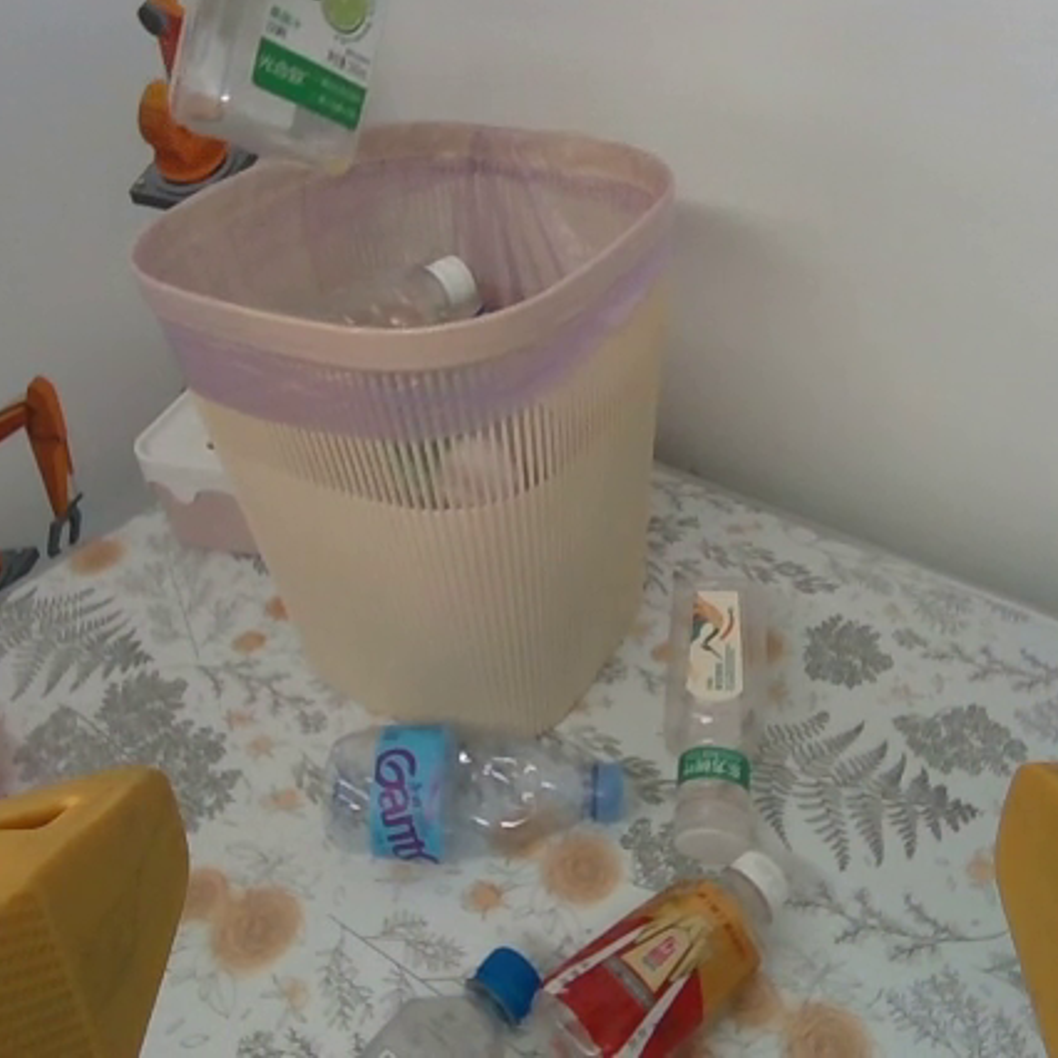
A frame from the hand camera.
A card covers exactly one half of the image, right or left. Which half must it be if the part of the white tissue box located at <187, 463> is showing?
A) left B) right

B)

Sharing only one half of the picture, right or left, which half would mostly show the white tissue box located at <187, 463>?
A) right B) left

B)

